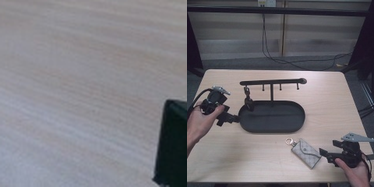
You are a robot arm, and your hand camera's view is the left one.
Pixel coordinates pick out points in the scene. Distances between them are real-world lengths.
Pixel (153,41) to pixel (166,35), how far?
0.7 cm.
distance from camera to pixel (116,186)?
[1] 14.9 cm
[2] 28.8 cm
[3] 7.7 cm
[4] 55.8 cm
[1] 14.9 cm
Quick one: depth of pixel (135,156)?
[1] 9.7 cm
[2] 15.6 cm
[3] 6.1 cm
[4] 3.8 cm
[2] 15.6 cm
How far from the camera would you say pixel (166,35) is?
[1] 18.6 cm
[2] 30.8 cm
[1] 18.6 cm
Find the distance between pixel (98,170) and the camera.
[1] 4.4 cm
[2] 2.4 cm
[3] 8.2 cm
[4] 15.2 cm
[4] 15.2 cm
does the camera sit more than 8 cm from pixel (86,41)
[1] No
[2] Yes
[2] Yes
